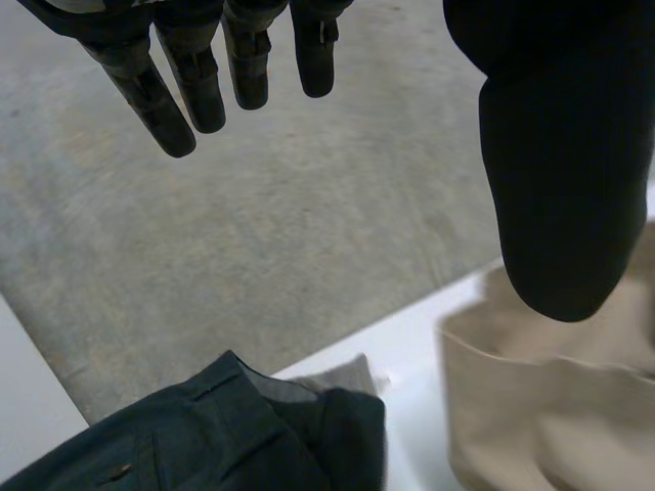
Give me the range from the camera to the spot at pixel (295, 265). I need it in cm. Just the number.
60.2
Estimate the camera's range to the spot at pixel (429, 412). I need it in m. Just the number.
0.427
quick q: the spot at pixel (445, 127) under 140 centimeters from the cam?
yes
